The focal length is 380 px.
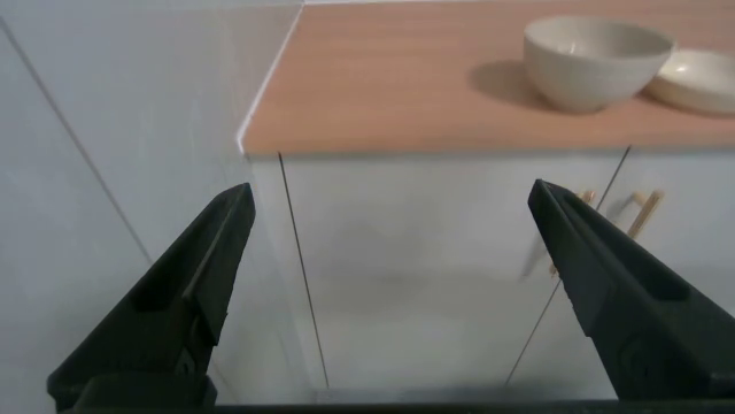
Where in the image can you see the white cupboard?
(401,265)

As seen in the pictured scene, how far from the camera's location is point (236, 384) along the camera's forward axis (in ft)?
1.269
